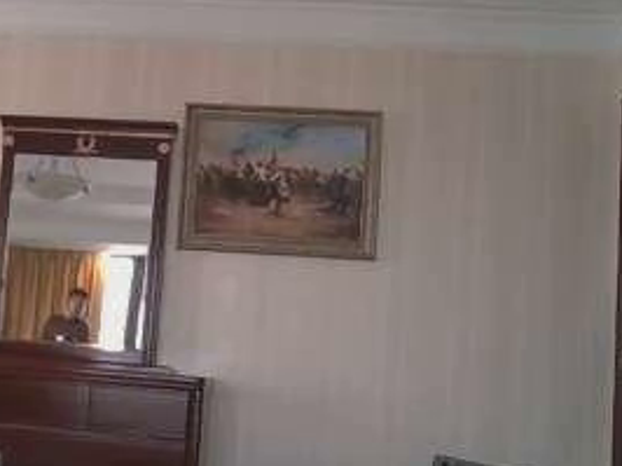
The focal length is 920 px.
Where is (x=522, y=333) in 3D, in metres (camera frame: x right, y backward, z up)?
(0.826, -3.784, -0.403)

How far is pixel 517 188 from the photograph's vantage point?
3.878 meters

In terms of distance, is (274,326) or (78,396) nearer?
(78,396)

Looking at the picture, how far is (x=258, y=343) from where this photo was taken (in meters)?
3.717

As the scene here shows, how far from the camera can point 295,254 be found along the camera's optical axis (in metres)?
3.779

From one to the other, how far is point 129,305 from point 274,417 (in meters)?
0.740

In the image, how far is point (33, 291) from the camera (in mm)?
3659

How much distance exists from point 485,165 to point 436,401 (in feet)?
3.220

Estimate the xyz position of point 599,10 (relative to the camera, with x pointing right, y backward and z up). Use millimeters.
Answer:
(1159, -3966, 904)

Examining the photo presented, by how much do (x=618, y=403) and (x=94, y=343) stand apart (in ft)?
6.723

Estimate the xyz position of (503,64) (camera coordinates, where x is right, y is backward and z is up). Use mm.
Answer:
(781, -3959, 694)

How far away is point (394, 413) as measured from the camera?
370.2 centimetres

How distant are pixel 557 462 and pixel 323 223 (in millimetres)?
1298

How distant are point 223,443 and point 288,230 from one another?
0.904 metres

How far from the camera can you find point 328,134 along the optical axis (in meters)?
3.865

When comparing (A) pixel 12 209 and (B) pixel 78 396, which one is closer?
(B) pixel 78 396

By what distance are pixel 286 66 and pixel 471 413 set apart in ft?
5.250

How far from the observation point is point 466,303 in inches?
149.27

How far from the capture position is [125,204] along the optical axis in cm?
373.7

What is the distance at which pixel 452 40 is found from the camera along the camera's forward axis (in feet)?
12.990
